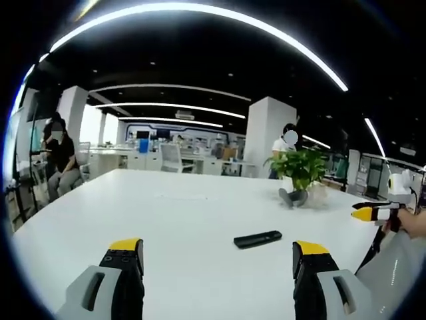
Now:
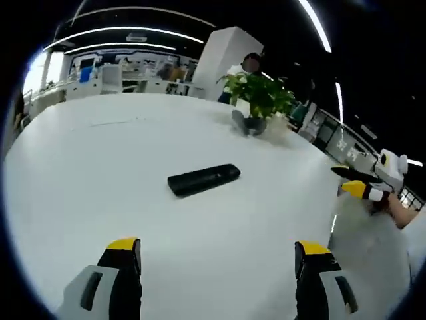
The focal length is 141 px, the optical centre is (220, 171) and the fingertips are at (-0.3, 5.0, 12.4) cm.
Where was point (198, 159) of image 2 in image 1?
[253, 228]
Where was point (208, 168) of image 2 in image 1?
[260, 233]
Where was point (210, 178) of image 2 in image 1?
[261, 239]
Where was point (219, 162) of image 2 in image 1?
[268, 229]
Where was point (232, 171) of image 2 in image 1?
[276, 235]
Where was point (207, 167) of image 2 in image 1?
[260, 233]
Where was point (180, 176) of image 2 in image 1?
[242, 237]
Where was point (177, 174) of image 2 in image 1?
[240, 236]
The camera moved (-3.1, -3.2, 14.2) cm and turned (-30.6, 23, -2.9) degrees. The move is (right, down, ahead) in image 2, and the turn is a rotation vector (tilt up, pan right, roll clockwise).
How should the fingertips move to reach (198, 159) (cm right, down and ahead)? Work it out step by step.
Same point in image 1: (253, 228)
Lens distortion: too large to triangulate
Depth by eye: about 30.9 cm
Right of the camera = (x - centre x) * depth / focal length = (198 - 220) * 30.9 / 141 = -4.8 cm
Down from the camera = (y - centre y) * depth / focal length = (159 - 171) * 30.9 / 141 = -2.6 cm
From the fingertips = (right, down, depth) - fingertips = (-4.8, -2.6, 30.9) - (-0.3, 5.0, 12.4) = (-4.5, -7.6, 18.5) cm
Between the fingers? no
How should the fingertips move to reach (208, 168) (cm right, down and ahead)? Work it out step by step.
Same point in image 1: (260, 233)
Lens distortion: too large to triangulate
Depth by eye: about 26.7 cm
Right of the camera: about -2.3 cm
Down from the camera: about -0.4 cm
From the fingertips = (right, down, depth) - fingertips = (-2.3, -0.4, 26.7) - (-0.3, 5.0, 12.4) = (-2.0, -5.4, 14.3) cm
Between the fingers? no
